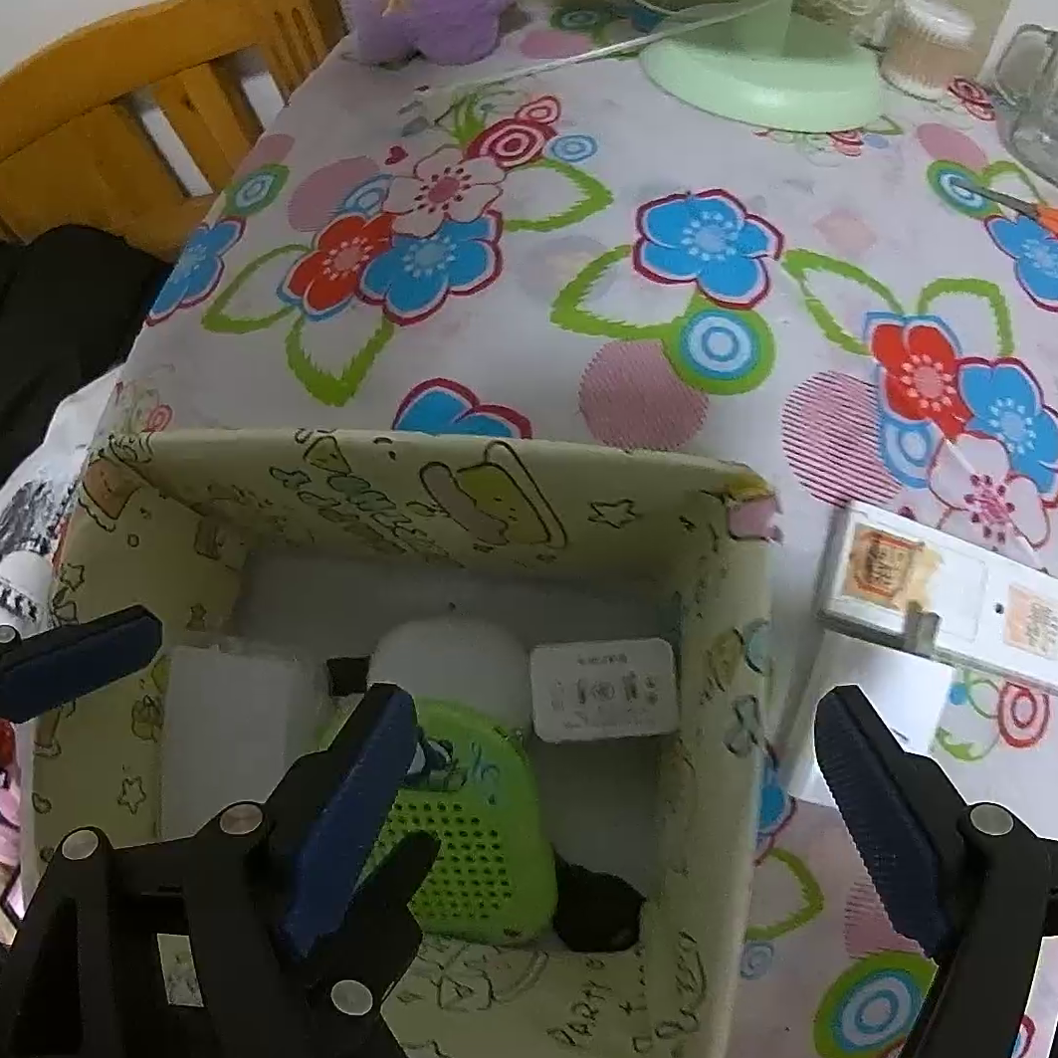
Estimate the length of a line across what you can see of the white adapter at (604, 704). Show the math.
Physical span ≈ 2.7 cm
Edge pixels: (601, 642), (606, 740)
Apparent span = √((606 - 601)² + (740 - 642)²) = 98 px
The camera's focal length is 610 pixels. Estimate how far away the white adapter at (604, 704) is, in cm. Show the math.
Depth = focal length × physical span / apparent span = 610 × 2.7 / 98 = 16.8 cm
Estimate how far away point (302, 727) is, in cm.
16.7
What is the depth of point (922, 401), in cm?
25.1
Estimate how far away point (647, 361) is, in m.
0.255
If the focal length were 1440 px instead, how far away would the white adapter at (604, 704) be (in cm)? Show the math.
Depth = focal length × physical span / apparent span = 1440 × 2.7 / 98 = 39.7 cm
